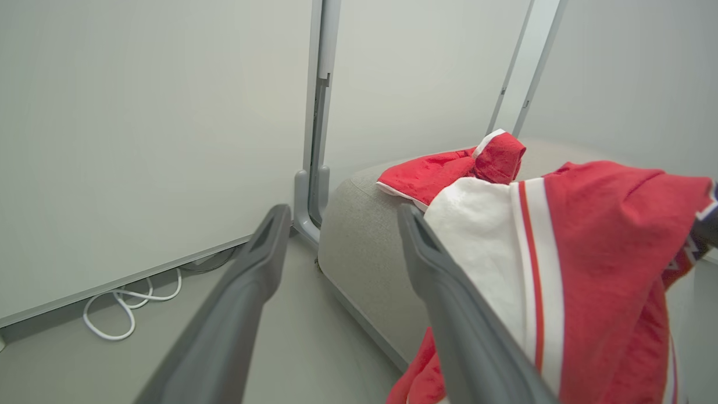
1. Which lies at a shorter distance from the camera: the spot at pixel x=232, y=103 or the spot at pixel x=256, y=156?
The spot at pixel x=232, y=103.
2. Work out how far the spot at pixel x=600, y=86 is from the camera's viewpoint. No need to be exact.
42 inches.
3. What distance separates the spot at pixel x=407, y=156 from the spot at pixel x=64, y=237? No need to be exact.
39 inches.
